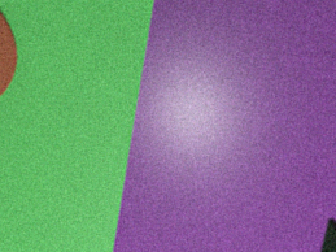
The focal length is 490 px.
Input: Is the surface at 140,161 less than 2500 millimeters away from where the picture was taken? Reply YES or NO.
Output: YES
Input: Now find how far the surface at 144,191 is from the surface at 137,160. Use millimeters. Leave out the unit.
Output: 101
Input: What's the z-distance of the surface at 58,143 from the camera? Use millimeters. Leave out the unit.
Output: 382
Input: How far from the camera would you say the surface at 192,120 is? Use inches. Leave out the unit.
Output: 49
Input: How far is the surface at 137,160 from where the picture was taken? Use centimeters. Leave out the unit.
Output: 129
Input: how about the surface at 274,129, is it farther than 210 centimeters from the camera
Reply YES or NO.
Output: NO
